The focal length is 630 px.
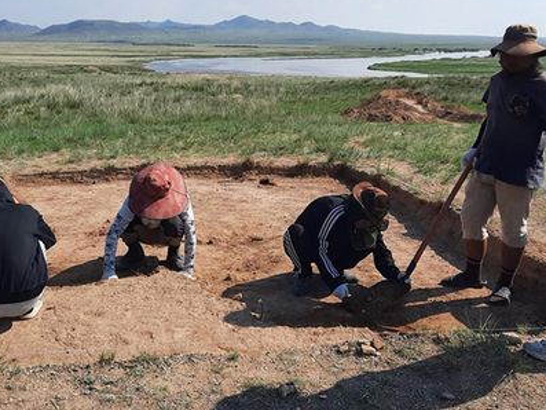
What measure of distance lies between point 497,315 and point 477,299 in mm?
313

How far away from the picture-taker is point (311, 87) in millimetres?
30529

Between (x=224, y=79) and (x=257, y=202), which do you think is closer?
(x=257, y=202)

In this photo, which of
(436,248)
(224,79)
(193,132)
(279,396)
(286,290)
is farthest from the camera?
(224,79)

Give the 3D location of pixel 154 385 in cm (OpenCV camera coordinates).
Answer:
(-71, 108, 378)

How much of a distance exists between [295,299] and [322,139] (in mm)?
6971

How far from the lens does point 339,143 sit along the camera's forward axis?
11.6 metres

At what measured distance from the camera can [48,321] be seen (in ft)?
15.3

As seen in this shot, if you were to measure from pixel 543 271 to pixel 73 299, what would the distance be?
4005mm

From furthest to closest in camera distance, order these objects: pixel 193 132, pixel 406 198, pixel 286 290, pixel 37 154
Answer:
pixel 193 132
pixel 37 154
pixel 406 198
pixel 286 290

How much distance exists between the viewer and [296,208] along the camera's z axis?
820 cm

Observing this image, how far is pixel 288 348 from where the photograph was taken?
429cm

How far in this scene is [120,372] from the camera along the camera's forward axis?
392 centimetres

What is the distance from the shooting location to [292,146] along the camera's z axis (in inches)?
446

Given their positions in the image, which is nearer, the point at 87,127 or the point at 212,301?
the point at 212,301

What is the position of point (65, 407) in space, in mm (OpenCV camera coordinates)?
(-1175, 1148, 3551)

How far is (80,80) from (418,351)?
103 feet

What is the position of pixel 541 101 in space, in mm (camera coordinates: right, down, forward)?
(1881, -729, 4528)

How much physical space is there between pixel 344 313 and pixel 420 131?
9.79 meters

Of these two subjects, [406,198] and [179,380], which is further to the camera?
[406,198]

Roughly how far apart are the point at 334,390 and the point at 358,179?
235 inches

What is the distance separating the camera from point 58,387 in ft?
12.3

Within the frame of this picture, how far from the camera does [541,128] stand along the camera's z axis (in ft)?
15.3
